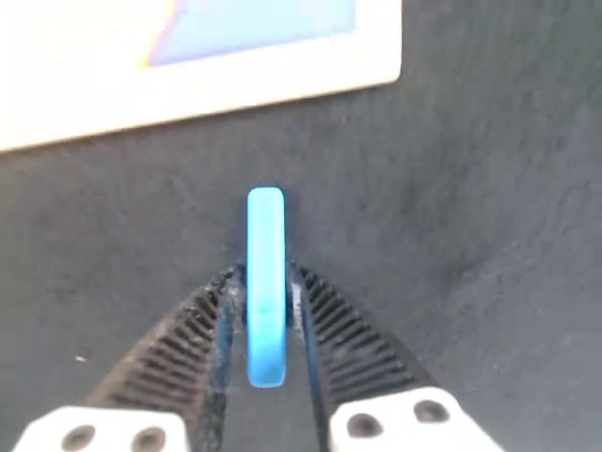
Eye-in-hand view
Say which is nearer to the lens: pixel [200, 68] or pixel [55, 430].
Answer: pixel [55, 430]
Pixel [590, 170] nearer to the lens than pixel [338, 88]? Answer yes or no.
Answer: No.
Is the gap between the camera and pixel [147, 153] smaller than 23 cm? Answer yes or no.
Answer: Yes.
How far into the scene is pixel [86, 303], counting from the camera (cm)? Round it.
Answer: 13
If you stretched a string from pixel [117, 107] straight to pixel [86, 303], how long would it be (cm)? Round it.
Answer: 6
